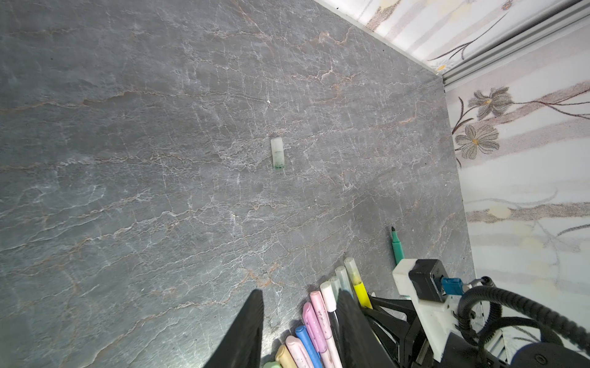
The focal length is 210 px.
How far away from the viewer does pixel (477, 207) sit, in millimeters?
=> It's 634 millimeters away.
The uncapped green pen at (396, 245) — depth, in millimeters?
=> I'd say 370 millimeters.
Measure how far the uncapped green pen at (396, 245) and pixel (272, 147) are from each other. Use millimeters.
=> Roughly 277 millimeters.
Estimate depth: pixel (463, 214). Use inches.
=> I'd estimate 22.5 inches.
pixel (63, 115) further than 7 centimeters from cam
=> Yes.
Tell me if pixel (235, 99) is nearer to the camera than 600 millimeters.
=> Yes.
